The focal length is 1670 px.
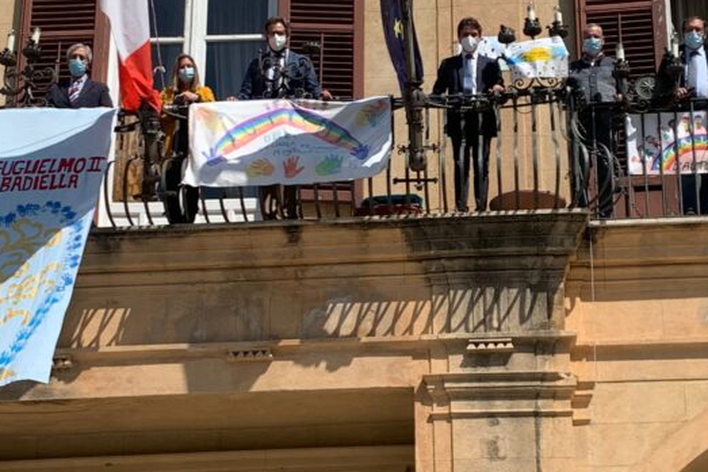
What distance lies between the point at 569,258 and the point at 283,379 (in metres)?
1.89

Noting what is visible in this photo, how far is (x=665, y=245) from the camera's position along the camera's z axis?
33.8 feet

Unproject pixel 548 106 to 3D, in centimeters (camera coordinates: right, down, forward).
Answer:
(134, -89, 1143)

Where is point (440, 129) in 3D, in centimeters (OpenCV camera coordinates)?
(57, -70, 1094)

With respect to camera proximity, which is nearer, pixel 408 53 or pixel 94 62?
pixel 408 53

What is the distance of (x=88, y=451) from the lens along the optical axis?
11515mm

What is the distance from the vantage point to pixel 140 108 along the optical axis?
1087 centimetres

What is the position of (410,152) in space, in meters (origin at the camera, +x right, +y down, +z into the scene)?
(0.36, -0.52, 10.42)

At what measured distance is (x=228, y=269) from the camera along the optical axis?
34.3 ft

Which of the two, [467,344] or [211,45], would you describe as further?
[211,45]

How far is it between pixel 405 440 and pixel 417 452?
1.26 m

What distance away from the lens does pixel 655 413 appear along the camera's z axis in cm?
1012

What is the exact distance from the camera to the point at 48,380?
10204 mm

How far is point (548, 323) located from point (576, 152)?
1.18m

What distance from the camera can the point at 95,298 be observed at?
1052 centimetres

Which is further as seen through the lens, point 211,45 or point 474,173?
point 211,45

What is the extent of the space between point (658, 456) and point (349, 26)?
437 cm

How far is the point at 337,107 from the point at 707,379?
9.36 ft

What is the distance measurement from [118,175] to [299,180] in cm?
165

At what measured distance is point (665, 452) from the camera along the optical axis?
1000cm

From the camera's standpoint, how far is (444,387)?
9997 mm
